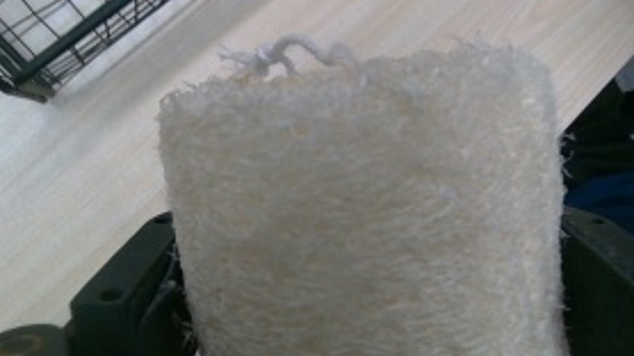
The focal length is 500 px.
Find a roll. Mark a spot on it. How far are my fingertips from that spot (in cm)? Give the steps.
Where the fingertips would meet: pixel (368, 238), depth ≈ 11.4 cm
Roll: pixel (372, 274), depth ≈ 6.7 cm
Ahead = object depth - fingertip depth = 6.7 - 11.4 = -4.7 cm
Right of the fingertips ≈ -0.3 cm
Down from the fingertips ≈ 0.2 cm
Total distance = √(ahead² + right² + down²) = √((-4.7)² + (-0.3)² + 0.2²) = 4.7 cm
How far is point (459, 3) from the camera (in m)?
0.279
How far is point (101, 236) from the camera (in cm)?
22.9
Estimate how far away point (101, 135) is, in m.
0.222
